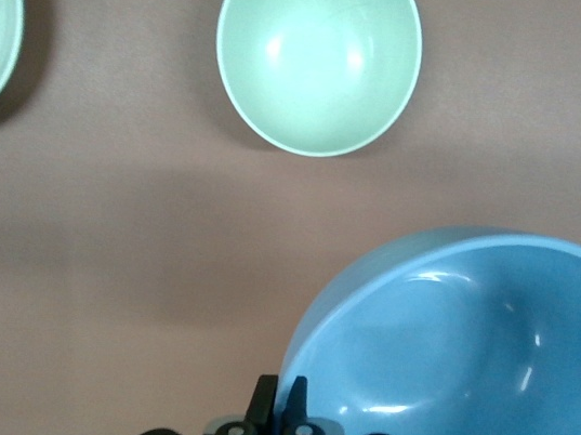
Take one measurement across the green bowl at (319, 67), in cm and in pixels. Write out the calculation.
Real span ≈ 13.2 cm
Edges: (221, 74), (418, 74)
Span in the image = 418 − 221 = 197 px
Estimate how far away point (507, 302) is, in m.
0.172
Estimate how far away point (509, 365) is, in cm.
17.9
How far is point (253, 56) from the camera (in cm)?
30.1
